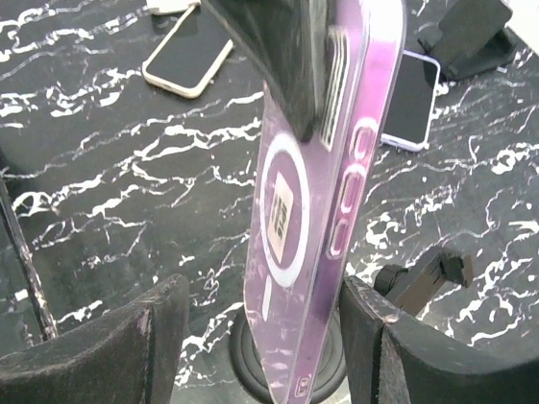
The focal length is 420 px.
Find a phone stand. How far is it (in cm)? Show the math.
Pixel: (468, 42)
Edge pixels: (424, 51), (505, 25)
Apparent size = sqrt((505 - 424)^2 + (51 - 25)^2) = 85 px
Physical size ≈ 10.4 cm
Distance = focal length * physical size / apparent size = 420 * 10.4 / 85 = 51.4 cm
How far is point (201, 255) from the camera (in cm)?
41.8
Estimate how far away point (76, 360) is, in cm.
7.2
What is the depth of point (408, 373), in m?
0.074
